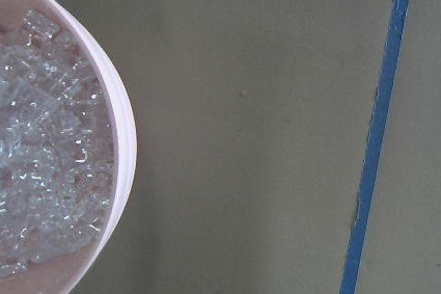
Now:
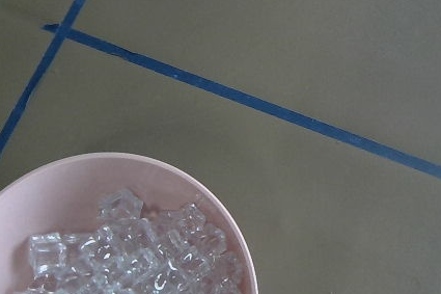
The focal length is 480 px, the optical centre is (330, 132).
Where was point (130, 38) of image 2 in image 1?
out of view
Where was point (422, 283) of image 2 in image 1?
[347, 59]
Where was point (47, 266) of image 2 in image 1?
out of view
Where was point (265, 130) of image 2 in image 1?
out of view
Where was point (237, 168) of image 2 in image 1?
out of view
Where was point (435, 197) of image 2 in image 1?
out of view
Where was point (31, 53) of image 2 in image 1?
out of view
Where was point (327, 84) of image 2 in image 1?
out of view
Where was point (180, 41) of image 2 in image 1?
out of view
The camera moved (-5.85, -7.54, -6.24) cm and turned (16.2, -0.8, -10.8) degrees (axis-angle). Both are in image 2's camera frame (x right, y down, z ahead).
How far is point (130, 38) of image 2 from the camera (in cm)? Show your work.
Match in image 1: out of view, so can't triangulate
Estimated depth ≈ 43.1 cm
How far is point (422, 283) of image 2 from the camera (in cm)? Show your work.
Match in image 1: (347, 59)
Lens distortion: small
Without the rotation = (347, 59) rotated by (-16.2, 0.8, 10.8) degrees = (354, 200)
Shift in y = 200 − 283 = -83 px
Pixels from centre = 200 − 132 = 68 px
Depth = (focal length × move down − pixels from centre × move ahead) ÷ shift = (480 × (-7.54) − 68 × (-6.24)) ÷ (-83) = (-3619.2 − (-424.32)) ÷ (-83) = -3194.88 ÷ (-83) = 38.5 cm
